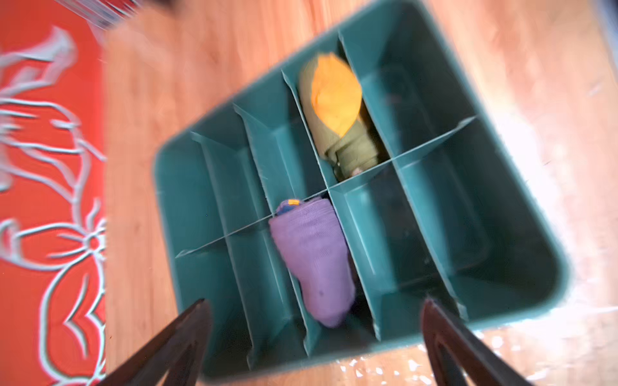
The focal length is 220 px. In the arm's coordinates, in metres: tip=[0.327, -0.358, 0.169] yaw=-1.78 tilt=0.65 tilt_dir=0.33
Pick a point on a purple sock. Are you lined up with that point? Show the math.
Purple sock: pixel (314, 261)
Going straight down, the gripper lands at: (354, 256)
Gap right in the image ≈ -0.026 m
Gap up in the image ≈ 0.002 m
Image right, in the arm's axes = (cos(yaw), sin(yaw)) = (cos(-1.78), sin(-1.78)) = (-0.208, -0.978)
Image up, in the arm's axes = (-sin(yaw), cos(yaw)) = (0.978, -0.208)
Move = gap right × image right + gap up × image up = -0.026 × (-0.208, -0.978) + 0.002 × (0.978, -0.208) = (0.007, 0.025) m
Goal = tip + move = (0.327, -0.358) + (0.007, 0.025) = (0.334, -0.333) m
Distance to move = √(0.007² + 0.025²) = 0.026 m
Lined up (within 0.02 m)? 0.026 ≥ 0.02, so no
